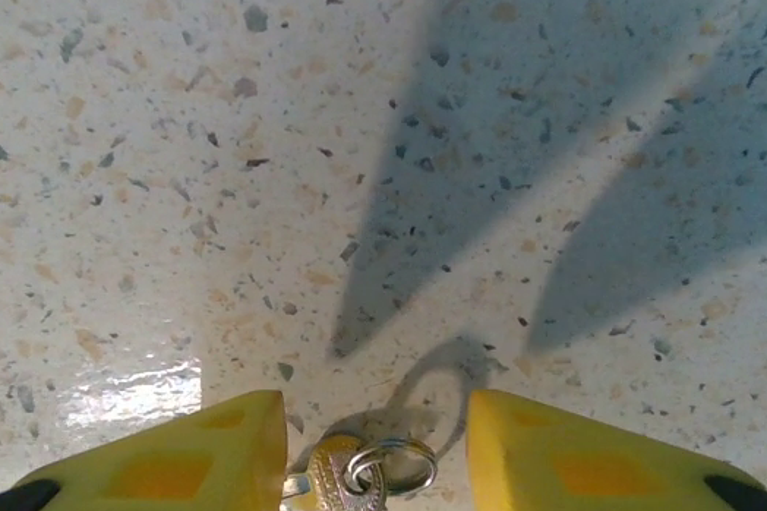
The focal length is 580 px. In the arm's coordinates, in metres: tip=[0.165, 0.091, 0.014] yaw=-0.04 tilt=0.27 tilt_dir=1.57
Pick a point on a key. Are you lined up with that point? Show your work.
Key: pixel (347, 502)
Going straight down, the gripper lands at: (376, 401)
Gap right in the image ≈ -0.005 m
Gap up in the image ≈ -0.019 m
Image right, in the arm's axes = (cos(yaw), sin(yaw)) = (cos(-0.04), sin(-0.04)) = (0.999, -0.040)
Image up, in the arm's axes = (-sin(yaw), cos(yaw)) = (0.040, 0.999)
Move = gap right * image right + gap up * image up = -0.005 * (0.999, -0.040) + (-0.019) * (0.040, 0.999) = (-0.006, -0.019) m
New position = tip + move = (0.165, 0.091) + (-0.006, -0.019) = (0.159, 0.072) m
Length of the move = sqrt((-0.006)^2 + (-0.019)^2) = 0.01992 m
Lined up (within 0.02 m)? 0.01992 < 0.02, so yes
